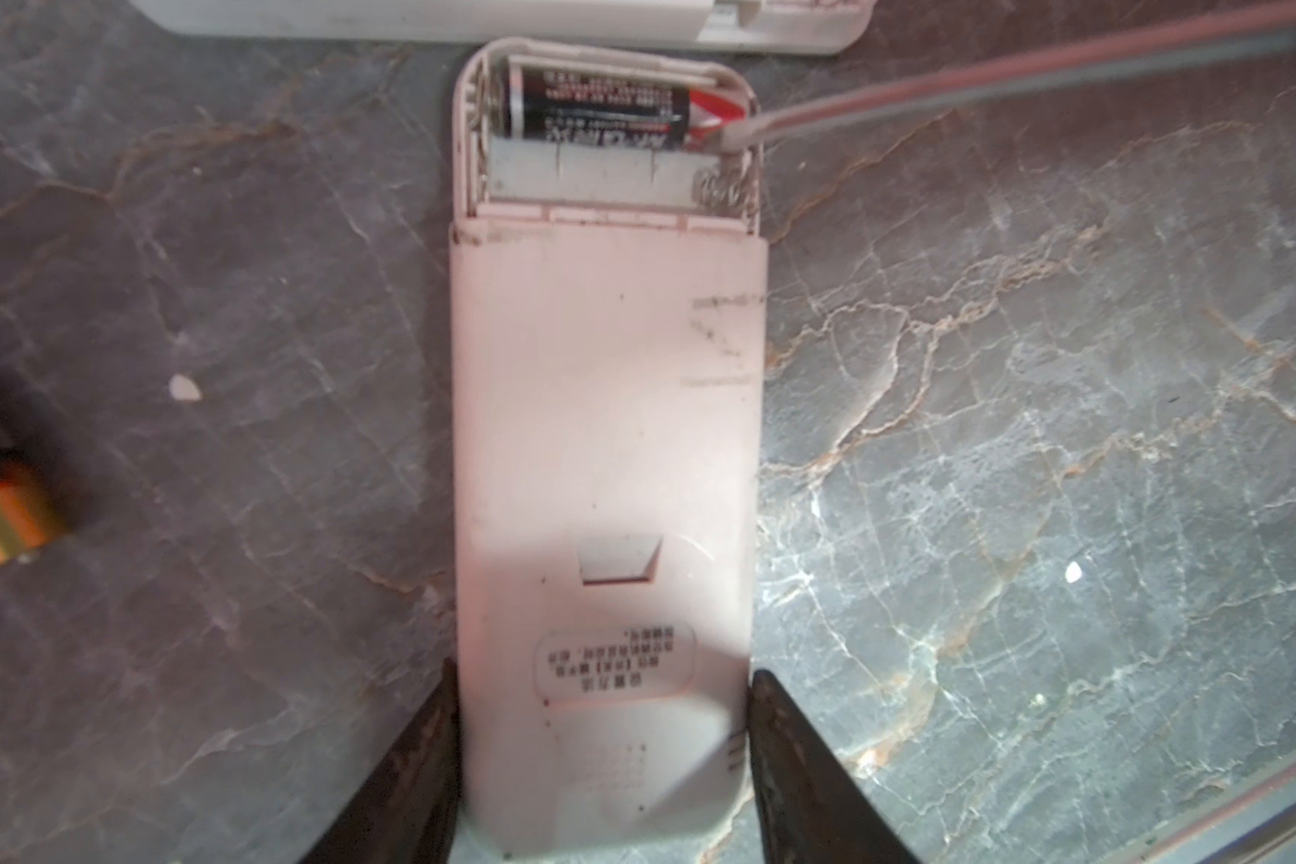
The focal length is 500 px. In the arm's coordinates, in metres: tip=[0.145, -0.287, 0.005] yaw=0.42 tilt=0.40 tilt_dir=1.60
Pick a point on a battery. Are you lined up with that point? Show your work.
Battery: at (572, 105)
Going straight down, the gripper lands at: (599, 706)
Error right in the image ≈ -0.004 m
Error up in the image ≈ 0.099 m
Image right, in the arm's axes = (cos(yaw), sin(yaw)) = (cos(0.42), sin(0.42)) = (0.913, 0.408)
Image up, in the arm's axes = (-sin(yaw), cos(yaw)) = (-0.408, 0.913)
Move = error right · image right + error up · image up = -0.004 · (0.913, 0.408) + 0.099 · (-0.408, 0.913) = (-0.044, 0.089) m
Goal = tip + move = (0.145, -0.287) + (-0.044, 0.089) = (0.101, -0.198) m
Distance to move = √((-0.044)² + 0.089²) = 0.099 m
Lined up (within 0.02 m)? 0.099 ≥ 0.02, so no
